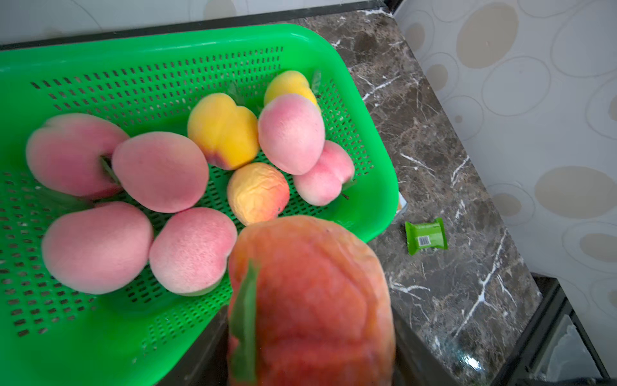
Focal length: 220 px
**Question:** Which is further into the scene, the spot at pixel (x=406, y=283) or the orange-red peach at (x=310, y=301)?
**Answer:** the spot at pixel (x=406, y=283)

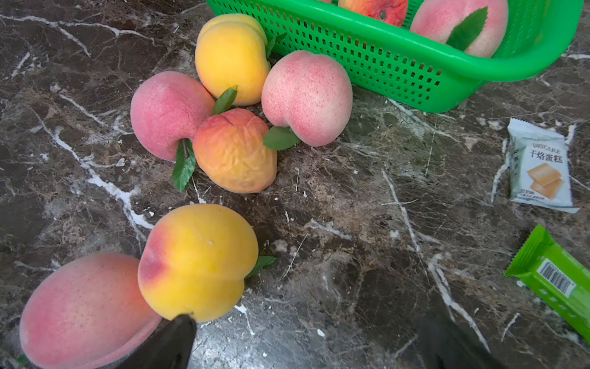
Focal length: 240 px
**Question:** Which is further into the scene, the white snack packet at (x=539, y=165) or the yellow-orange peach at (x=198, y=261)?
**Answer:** the white snack packet

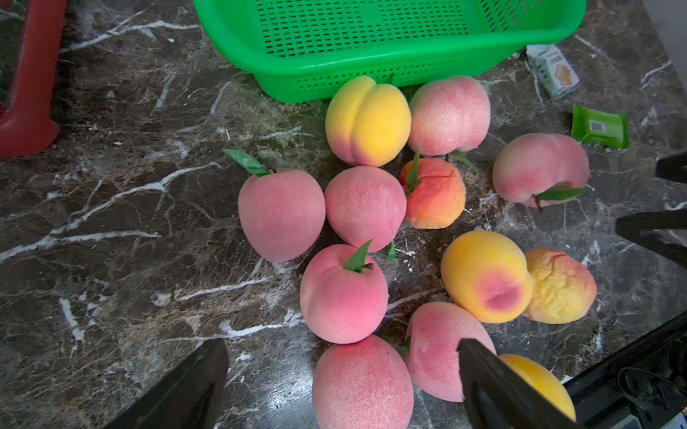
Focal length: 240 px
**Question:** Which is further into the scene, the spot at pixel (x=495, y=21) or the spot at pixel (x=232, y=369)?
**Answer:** the spot at pixel (x=495, y=21)

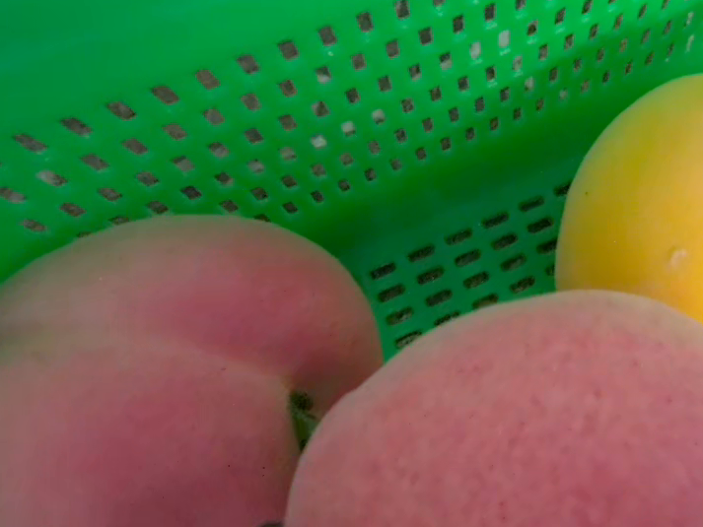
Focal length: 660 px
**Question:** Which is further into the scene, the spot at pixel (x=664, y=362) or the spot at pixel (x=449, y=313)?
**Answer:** the spot at pixel (x=449, y=313)

